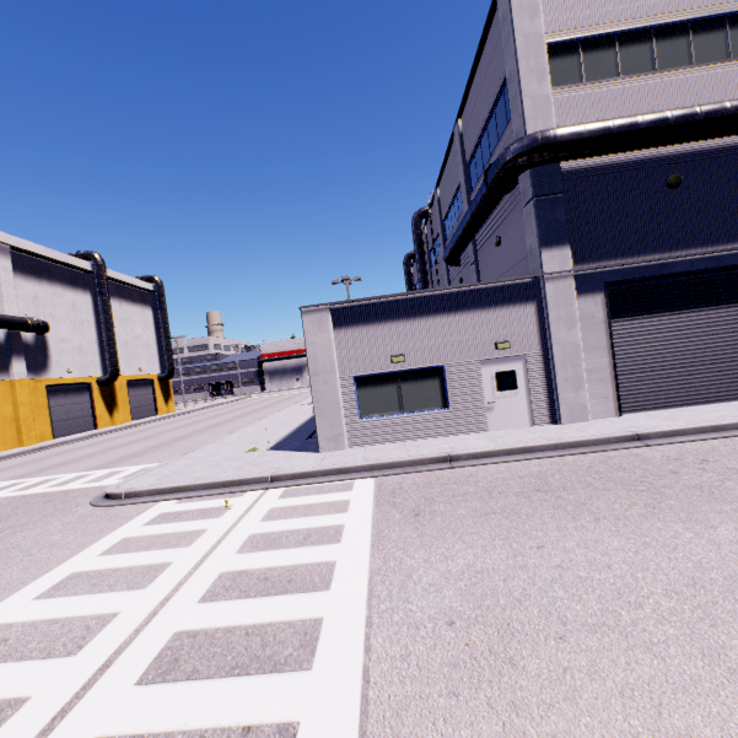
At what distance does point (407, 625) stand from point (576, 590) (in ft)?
6.84

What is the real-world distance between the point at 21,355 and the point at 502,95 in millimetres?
35097

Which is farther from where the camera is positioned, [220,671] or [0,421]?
[0,421]

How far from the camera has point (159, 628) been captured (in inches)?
194

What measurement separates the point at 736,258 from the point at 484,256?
9.33m

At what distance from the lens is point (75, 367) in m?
34.4

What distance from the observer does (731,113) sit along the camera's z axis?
1175 centimetres

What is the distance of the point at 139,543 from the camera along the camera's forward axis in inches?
308

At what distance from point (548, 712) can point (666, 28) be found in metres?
18.8

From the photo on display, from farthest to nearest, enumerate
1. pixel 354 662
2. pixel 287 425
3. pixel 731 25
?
pixel 287 425, pixel 731 25, pixel 354 662

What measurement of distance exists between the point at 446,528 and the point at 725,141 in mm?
15442

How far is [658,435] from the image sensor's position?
417 inches

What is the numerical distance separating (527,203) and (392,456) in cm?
956

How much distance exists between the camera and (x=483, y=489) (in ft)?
28.0

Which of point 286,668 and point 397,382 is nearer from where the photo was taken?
point 286,668

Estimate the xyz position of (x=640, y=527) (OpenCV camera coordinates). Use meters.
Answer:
(4.14, 2.42, 6.06)

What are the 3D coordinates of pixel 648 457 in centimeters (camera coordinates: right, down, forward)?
(658, 208, 936)

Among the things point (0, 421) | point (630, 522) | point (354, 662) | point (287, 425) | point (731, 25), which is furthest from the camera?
point (0, 421)

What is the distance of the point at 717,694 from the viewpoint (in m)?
3.19

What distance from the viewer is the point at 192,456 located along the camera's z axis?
15.6 meters

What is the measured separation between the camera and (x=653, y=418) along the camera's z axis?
12242mm

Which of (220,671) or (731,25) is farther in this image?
(731,25)

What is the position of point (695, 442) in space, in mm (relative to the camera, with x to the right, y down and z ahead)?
(8243, 1863, 10080)
